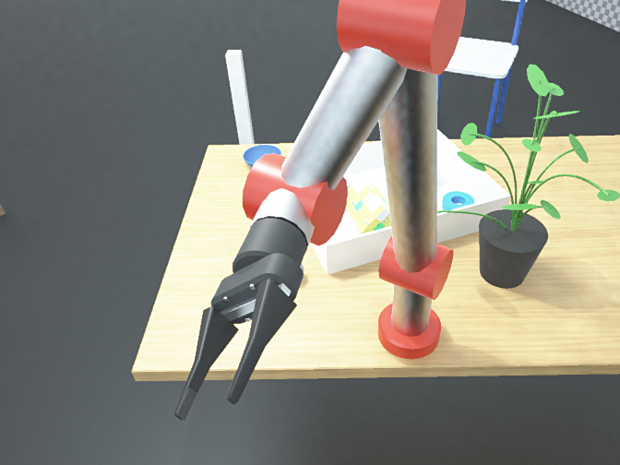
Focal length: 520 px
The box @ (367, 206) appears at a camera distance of 1.02 m.
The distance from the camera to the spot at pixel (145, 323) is 2.00 m.
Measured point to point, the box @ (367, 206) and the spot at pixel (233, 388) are 0.70 m apart.
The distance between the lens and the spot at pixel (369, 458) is 1.55 m.
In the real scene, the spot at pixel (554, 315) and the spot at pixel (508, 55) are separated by 2.11 m, point to point.
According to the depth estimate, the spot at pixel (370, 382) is 1.74 m from the camera.
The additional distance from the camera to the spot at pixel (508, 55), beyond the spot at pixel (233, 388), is 2.27 m.
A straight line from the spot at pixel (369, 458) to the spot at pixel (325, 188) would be 1.26 m long.
